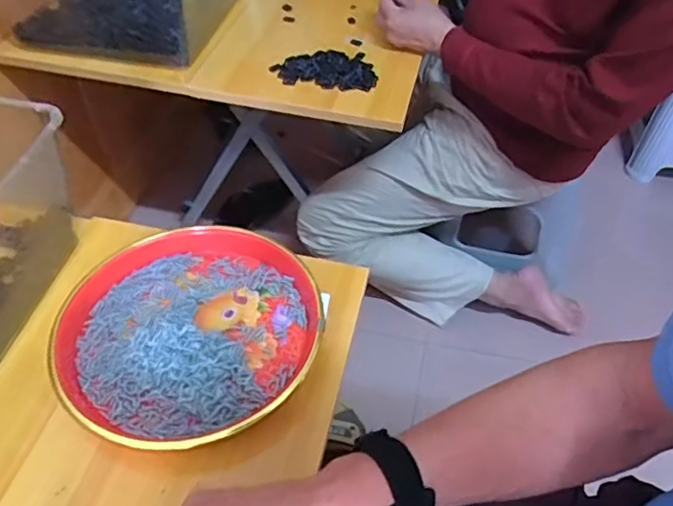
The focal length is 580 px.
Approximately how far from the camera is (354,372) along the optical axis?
1.04 meters

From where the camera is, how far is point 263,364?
508mm

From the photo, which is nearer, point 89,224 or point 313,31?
point 89,224

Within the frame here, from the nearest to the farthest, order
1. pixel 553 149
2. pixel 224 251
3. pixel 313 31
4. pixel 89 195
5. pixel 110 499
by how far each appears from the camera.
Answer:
pixel 110 499 < pixel 224 251 < pixel 553 149 < pixel 313 31 < pixel 89 195

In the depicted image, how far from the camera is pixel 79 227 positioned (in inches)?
23.69

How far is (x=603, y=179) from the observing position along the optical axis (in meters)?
1.20

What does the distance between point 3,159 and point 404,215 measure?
0.58m

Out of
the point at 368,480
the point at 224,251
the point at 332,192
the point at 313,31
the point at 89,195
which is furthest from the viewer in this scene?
the point at 89,195

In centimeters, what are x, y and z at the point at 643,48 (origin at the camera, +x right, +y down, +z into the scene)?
(32.9, -21.9, 59.1)

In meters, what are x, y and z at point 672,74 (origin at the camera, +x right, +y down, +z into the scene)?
(0.350, -0.186, 0.573)

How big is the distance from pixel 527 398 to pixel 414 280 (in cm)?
62.5

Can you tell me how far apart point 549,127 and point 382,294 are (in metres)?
0.49

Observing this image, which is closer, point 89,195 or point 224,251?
point 224,251

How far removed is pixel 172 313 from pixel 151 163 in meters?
1.15

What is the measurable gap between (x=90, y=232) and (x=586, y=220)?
0.97 meters

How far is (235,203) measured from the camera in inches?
48.71

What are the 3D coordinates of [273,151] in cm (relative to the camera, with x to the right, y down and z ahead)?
(-11.3, -18.5, 106.6)

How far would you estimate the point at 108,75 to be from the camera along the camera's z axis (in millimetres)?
788

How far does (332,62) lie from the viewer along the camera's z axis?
799 millimetres

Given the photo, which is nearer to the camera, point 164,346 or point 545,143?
point 164,346

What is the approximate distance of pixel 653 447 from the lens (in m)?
0.38

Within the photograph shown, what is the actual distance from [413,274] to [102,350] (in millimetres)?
592

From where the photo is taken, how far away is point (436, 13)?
2.474 ft
